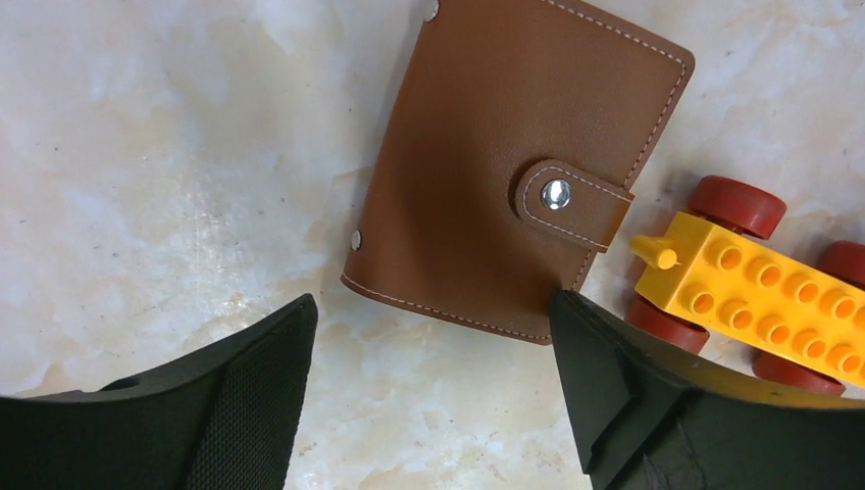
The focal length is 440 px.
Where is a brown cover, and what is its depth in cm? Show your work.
Location: (542, 89)
Edges: (390, 119), (628, 204)
Size in pixels = √((628 - 390)² + (204 - 119)²) = 253 px
Real size ≈ 7.9 cm
Distance = focal length × real size / size in pixels = 440 × 7.9 / 253 = 13.7 cm
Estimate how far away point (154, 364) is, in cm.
16.1
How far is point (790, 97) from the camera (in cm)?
15.5
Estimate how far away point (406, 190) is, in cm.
13.6
